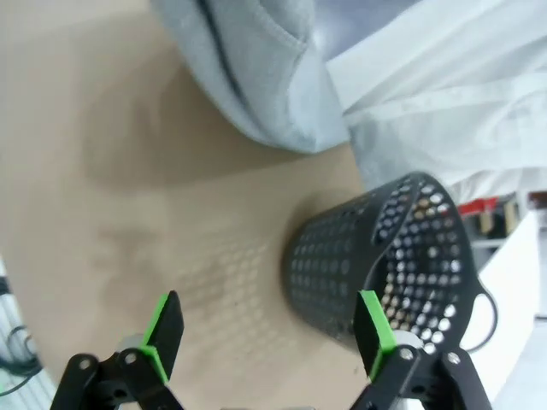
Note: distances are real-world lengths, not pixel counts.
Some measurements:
- point-to-point distance pixel [20, 117]–pixel [352, 73]: 52.2 cm.
- distance from camera to pixel [79, 167]: 35.0 cm.
- pixel [352, 73] depth estimate: 48.1 cm.
- depth order pixel [214, 392] vs pixel [20, 117] - farther: Pixel [214, 392].
- pixel [95, 287] or pixel [303, 244] in front: Pixel [95, 287].
- pixel [9, 213] depth estimate: 29.9 cm.
